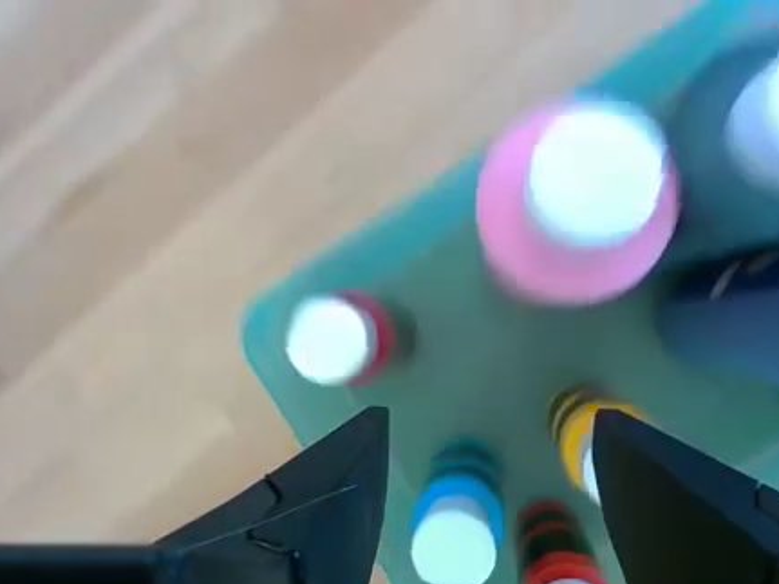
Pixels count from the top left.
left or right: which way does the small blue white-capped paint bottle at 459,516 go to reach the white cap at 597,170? right
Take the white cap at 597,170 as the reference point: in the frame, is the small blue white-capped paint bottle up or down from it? down
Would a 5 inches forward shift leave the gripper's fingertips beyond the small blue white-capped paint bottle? yep
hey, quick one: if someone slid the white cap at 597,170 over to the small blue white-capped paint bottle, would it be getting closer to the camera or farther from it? farther
